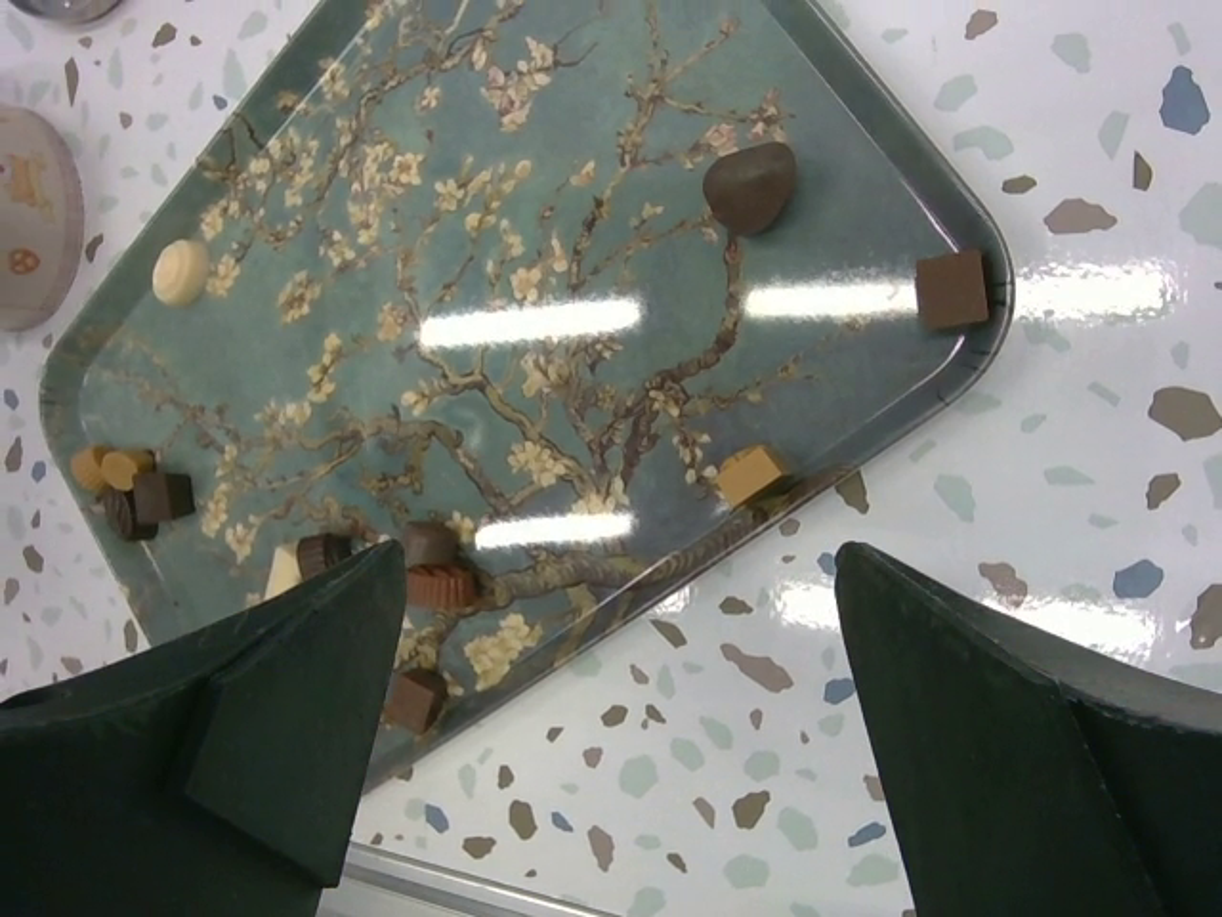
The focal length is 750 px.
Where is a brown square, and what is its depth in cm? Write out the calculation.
Location: (951, 297)
Edge pixels: (947, 257), (955, 327)
Size in the image = sqrt((955 - 947)^2 + (327 - 257)^2) = 70 px
True size: about 2.3 cm
Distance from the camera = focal length * true size / size in the image = 750 * 2.3 / 70 = 24.6 cm
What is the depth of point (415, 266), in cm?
34.2
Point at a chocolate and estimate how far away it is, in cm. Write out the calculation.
Location: (749, 182)
Edge pixels: (710, 206), (794, 175)
Size in the image = sqrt((794 - 710)^2 + (206 - 175)^2) = 90 px
True size: about 3.1 cm
Distance from the camera = focal length * true size / size in the image = 750 * 3.1 / 90 = 25.8 cm
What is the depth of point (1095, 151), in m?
0.25
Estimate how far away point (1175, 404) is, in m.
0.24
